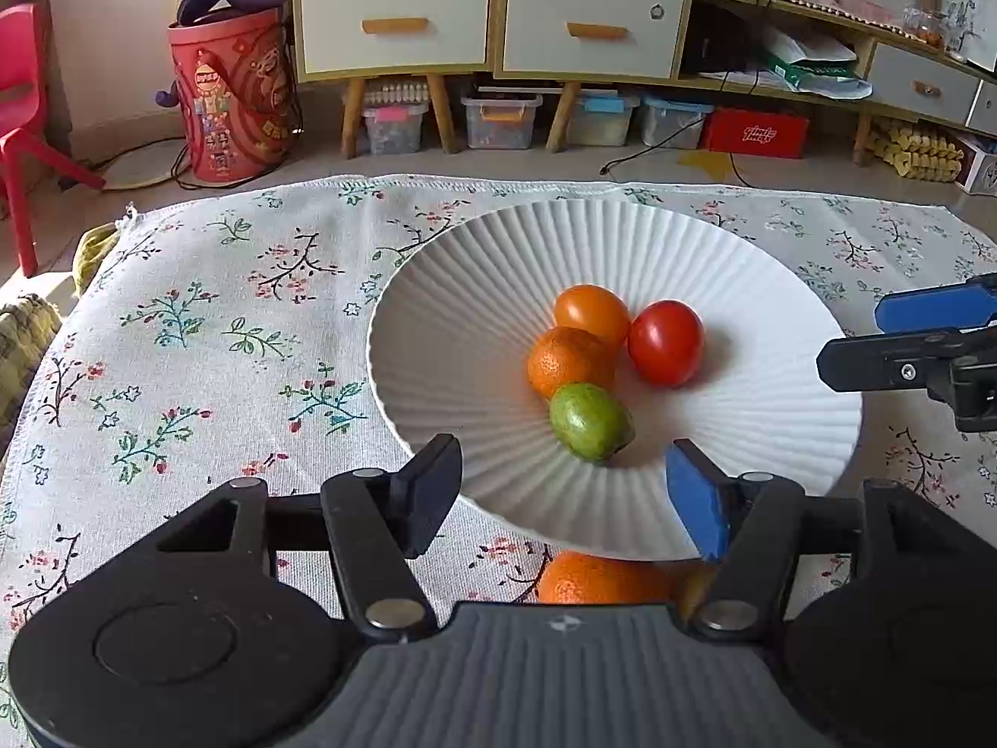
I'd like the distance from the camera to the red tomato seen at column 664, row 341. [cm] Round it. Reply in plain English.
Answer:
Looking through the camera, the red tomato seen at column 664, row 341 is about 24 centimeters away.
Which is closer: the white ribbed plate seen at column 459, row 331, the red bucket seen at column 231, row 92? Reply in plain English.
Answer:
When the white ribbed plate seen at column 459, row 331 and the red bucket seen at column 231, row 92 are compared by distance to the camera, the closer is the white ribbed plate.
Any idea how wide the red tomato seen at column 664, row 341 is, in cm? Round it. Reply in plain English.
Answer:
Measured across, the red tomato seen at column 664, row 341 comes to 3 centimeters.
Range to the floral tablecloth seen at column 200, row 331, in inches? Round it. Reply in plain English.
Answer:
Measured from the camera, the floral tablecloth seen at column 200, row 331 is 10 inches away.
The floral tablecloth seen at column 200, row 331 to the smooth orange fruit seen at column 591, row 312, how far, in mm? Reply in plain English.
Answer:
Between the floral tablecloth seen at column 200, row 331 and the smooth orange fruit seen at column 591, row 312, the distance is 199 millimeters.
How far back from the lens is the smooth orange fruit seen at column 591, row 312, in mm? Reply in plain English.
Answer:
The smooth orange fruit seen at column 591, row 312 lies at roughly 256 millimeters from the camera.
